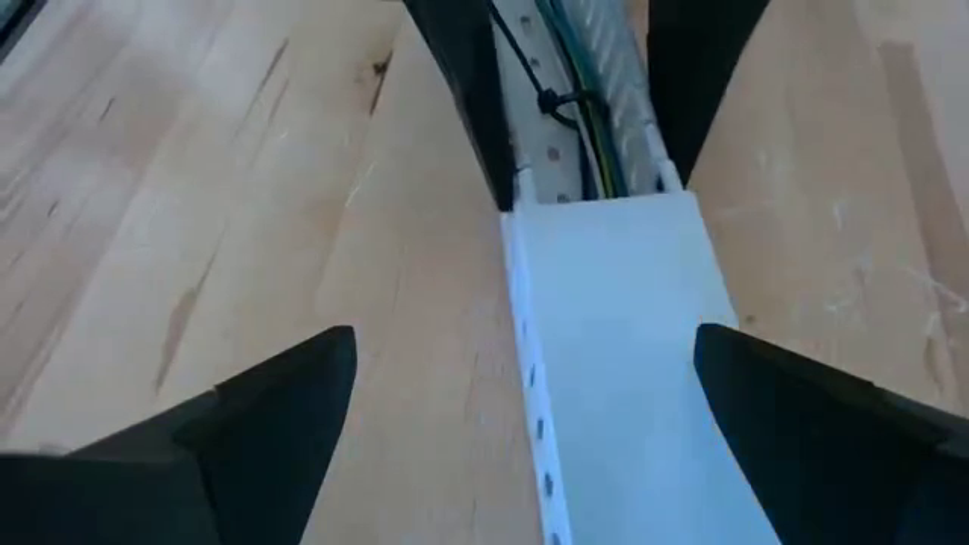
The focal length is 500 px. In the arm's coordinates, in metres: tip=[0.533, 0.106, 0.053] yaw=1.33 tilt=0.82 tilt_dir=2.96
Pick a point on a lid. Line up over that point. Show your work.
Lid: pixel (621, 348)
Spot straight below the gripper: (530, 367)
Offset right in the image ≈ 0.022 m
Offset up in the image ≈ 0.004 m
Image right, in the arm's axes = (cos(yaw), sin(yaw)) = (cos(1.33), sin(1.33)) = (0.238, 0.971)
Image up, in the arm's axes = (-sin(yaw), cos(yaw)) = (-0.971, 0.238)
Move = offset right × image right + offset up × image up = 0.022 × (0.238, 0.971) + 0.004 × (-0.971, 0.238) = (0.001, 0.022) m
Goal = tip + move = (0.533, 0.106) + (0.001, 0.022) = (0.534, 0.128) m
Length of the move = √(0.001² + 0.022²) = 0.022 m
Lined up before the move (within 0.02 m)? 0.022 ≥ 0.02, so no
